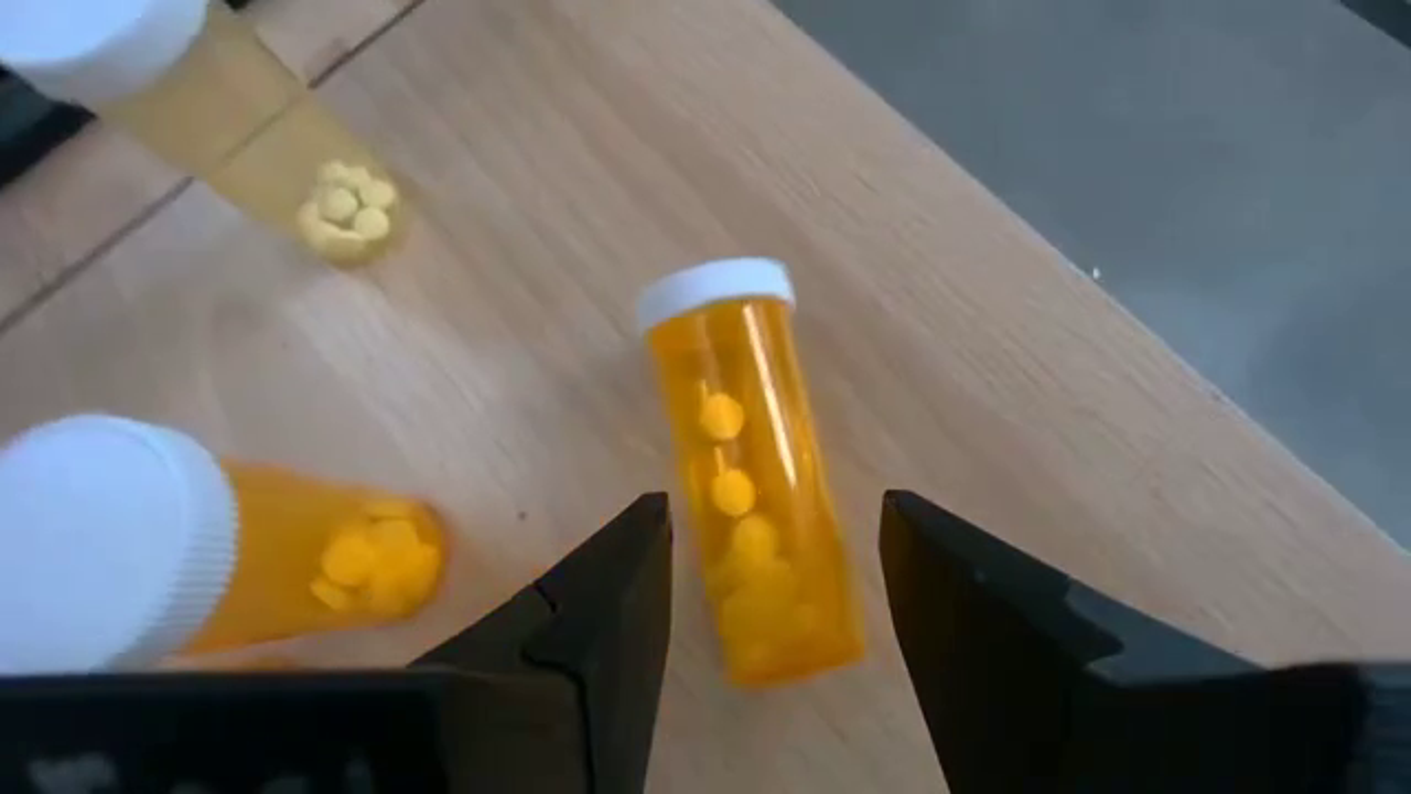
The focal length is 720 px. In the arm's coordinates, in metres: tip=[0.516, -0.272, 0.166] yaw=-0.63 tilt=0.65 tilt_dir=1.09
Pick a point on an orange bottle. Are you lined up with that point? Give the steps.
Orange bottle: at (746, 468)
Spot straight below the gripper: (789, 518)
Gap right in the image: about -0.006 m
Gap up in the image: about 0.007 m
Image right, in the arm's axes = (cos(yaw), sin(yaw)) = (cos(-0.63), sin(-0.63)) = (0.808, -0.589)
Image up, in the arm's axes = (-sin(yaw), cos(yaw)) = (0.589, 0.808)
Move = gap right * image right + gap up * image up = -0.006 * (0.808, -0.589) + 0.007 * (0.589, 0.808) = (-0.001, 0.009) m
Goal = tip + move = (0.516, -0.272) + (-0.001, 0.009) = (0.515, -0.263) m
Length of the move = sqrt((-0.001)^2 + 0.009^2) = 0.009 m
Lined up (within 0.02 m)? 0.009 < 0.02, so yes
